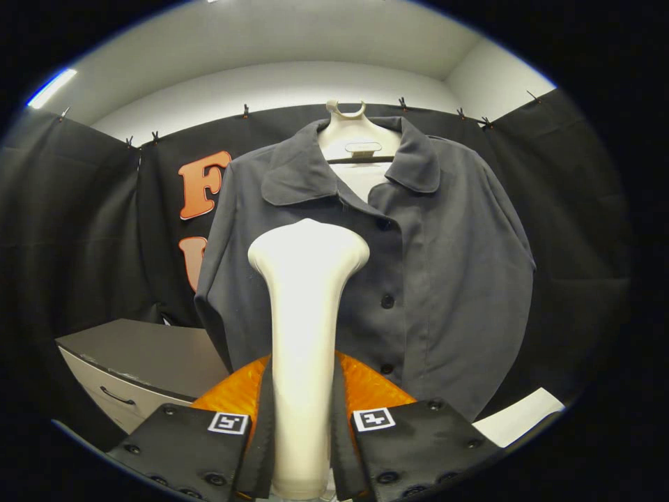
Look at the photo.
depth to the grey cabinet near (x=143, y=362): 27.7 centimetres
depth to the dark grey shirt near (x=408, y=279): 26.5 centimetres
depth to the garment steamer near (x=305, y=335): 11.1 centimetres
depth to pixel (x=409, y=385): 24.2 centimetres
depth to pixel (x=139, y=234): 88.0 centimetres
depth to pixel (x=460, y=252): 26.7 centimetres
